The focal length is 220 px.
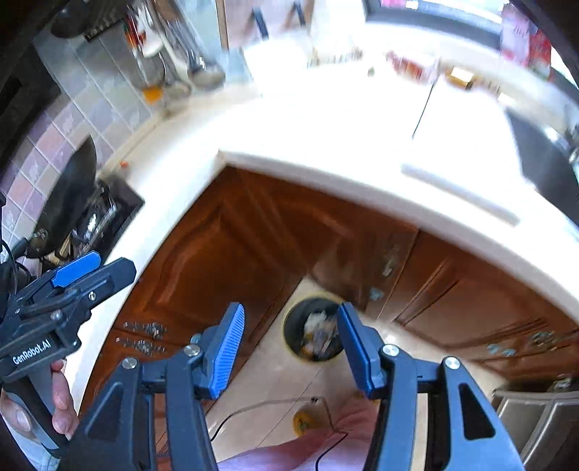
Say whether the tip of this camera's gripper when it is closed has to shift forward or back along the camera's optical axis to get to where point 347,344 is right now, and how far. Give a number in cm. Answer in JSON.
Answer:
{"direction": "back", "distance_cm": 3.4}

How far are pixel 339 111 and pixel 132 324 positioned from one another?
0.536 m

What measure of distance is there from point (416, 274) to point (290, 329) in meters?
0.509

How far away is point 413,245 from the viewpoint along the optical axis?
0.256m

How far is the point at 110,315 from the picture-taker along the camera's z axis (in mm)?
278

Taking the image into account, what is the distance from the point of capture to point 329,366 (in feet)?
2.551

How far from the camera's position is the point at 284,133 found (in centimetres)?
30.6

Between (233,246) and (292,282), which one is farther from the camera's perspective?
(292,282)

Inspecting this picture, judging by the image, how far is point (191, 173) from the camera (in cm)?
33.4

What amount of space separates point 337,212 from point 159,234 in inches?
11.22

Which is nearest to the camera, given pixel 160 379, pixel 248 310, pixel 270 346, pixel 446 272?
pixel 160 379

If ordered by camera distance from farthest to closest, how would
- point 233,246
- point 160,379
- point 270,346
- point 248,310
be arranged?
point 270,346
point 248,310
point 233,246
point 160,379

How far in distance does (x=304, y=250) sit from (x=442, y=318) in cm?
40.0

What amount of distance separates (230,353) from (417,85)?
522mm

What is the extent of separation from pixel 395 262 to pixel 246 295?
46.4 centimetres

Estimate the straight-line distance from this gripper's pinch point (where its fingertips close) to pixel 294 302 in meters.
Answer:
0.819

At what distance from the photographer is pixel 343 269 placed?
525mm

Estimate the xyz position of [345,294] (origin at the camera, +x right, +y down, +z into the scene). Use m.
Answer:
(0.193, 0.160, 0.751)

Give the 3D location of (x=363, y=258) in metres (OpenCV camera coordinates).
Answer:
(0.133, 0.018, 0.390)

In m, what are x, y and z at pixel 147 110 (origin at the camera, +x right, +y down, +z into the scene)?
(-0.525, -0.509, 0.574)

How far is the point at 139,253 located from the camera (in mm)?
301

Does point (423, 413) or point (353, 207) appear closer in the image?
point (353, 207)

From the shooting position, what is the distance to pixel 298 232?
19.79 inches

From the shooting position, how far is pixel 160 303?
390 mm

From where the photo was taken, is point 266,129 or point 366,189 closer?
point 366,189

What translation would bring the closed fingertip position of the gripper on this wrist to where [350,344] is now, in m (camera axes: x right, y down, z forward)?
(0.026, 0.006, -0.039)

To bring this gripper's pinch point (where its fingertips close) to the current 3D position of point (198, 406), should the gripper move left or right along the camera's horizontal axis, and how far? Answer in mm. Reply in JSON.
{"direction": "left", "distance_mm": 31}
